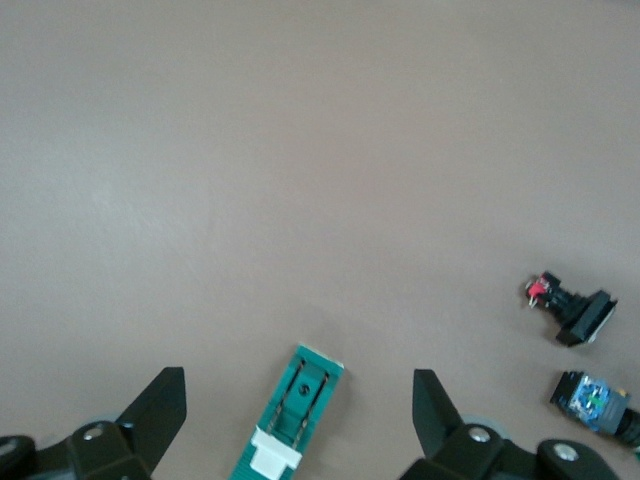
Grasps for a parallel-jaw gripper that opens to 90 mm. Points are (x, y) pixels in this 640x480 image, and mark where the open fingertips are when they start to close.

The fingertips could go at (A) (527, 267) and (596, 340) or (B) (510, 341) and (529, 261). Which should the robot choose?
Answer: A

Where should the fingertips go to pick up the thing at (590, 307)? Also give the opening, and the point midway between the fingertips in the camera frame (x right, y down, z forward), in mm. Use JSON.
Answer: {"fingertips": [[543, 262], [577, 356]], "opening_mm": 87, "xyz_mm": [217, 58, 352]}

